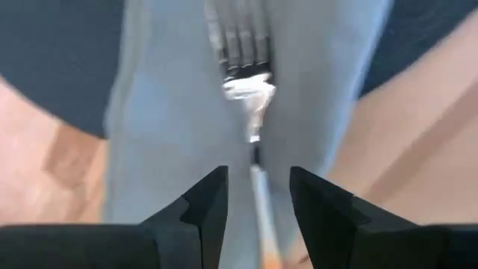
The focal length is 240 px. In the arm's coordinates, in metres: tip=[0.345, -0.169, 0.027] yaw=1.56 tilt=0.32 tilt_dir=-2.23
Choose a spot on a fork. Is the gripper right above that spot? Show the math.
Fork: at (243, 60)
Where the gripper would land: (272, 162)
Offset right in the image ~ -0.016 m
Offset up in the image ~ 0.056 m
Image right, in the arm's axes = (cos(yaw), sin(yaw)) = (cos(1.56), sin(1.56)) = (0.011, 1.000)
Image up, in the arm's axes = (-sin(yaw), cos(yaw)) = (-1.000, 0.011)
Move = offset right * image right + offset up * image up = -0.016 * (0.011, 1.000) + 0.056 * (-1.000, 0.011) = (-0.056, -0.015) m
New position = tip + move = (0.345, -0.169) + (-0.056, -0.015) = (0.289, -0.184) m
Length of the move = sqrt((-0.056)**2 + (-0.015)**2) = 0.058 m
Lined up (within 0.02 m)? 0.058 >= 0.02, so no
